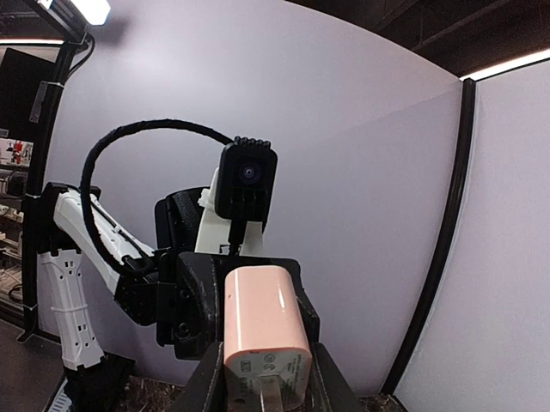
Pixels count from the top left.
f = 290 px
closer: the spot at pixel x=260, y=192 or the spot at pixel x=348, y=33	the spot at pixel x=260, y=192
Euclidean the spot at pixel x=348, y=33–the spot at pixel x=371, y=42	65 mm
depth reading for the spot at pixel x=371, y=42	619 mm
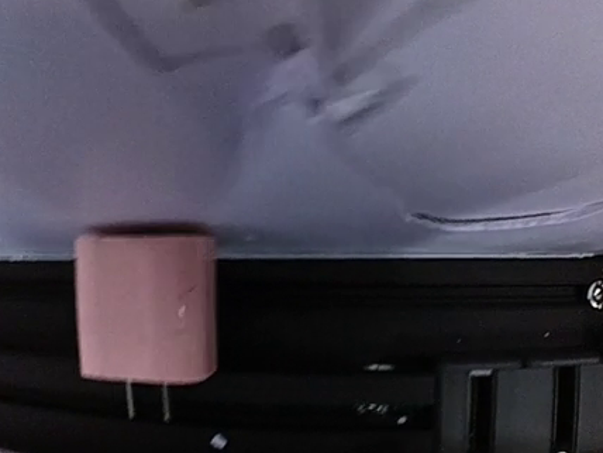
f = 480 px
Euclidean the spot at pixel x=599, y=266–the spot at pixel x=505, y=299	42 mm
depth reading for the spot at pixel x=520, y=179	92 mm
